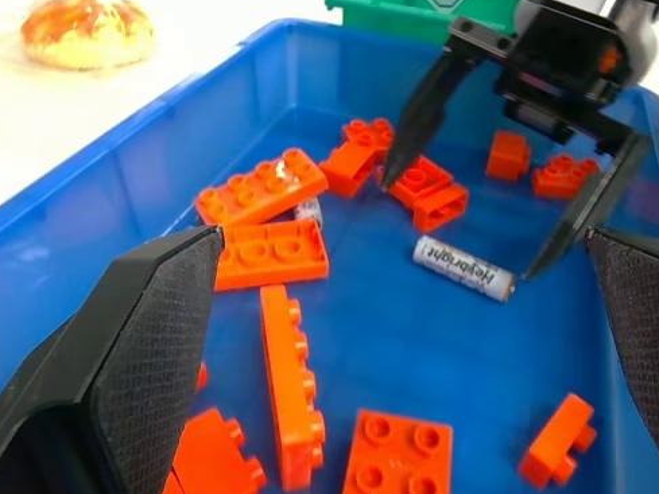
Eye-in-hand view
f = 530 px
**A scan reads the image's pixels row by row starting from the top. Which does it reach first, the white battery at 310,207 or the orange brick at 298,426?
(1) the white battery
(2) the orange brick**
1

**If the silvery cylindrical battery at 475,273 is to end up where the white battery at 310,207 is now, must it go left or right in the camera view?
(1) left
(2) right**
1

**If the silvery cylindrical battery at 475,273 were picked up and set down right beside the orange brick at 298,426, would it have moved mostly away from the camera or toward the camera?
(1) toward the camera
(2) away from the camera**
1

**If someone looked at this image through the back of the sheet, on which side of the white battery at 310,207 would they see the silvery cylindrical battery at 475,273, left or right?
(1) right
(2) left**
2

